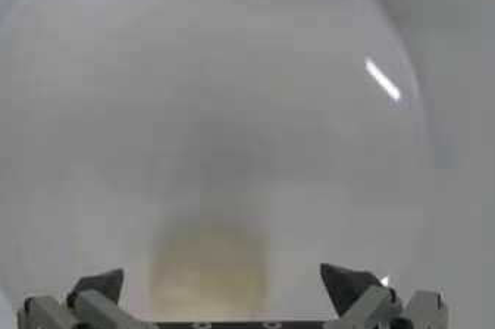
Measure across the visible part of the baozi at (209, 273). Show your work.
Physical span ~ 8.1 cm
Opposite edges: (152, 273), (265, 273)
Apparent span = 265 - 152 = 113 px
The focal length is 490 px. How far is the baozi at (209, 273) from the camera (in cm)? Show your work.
Depth = focal length * physical span / apparent span = 490 * 8.1 / 113 = 35.1 cm
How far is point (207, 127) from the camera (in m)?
0.334
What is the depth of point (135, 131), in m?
0.323
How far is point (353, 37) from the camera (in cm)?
33.9
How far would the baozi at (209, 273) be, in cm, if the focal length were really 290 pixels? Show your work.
Depth = focal length * physical span / apparent span = 290 * 8.1 / 113 = 20.8 cm
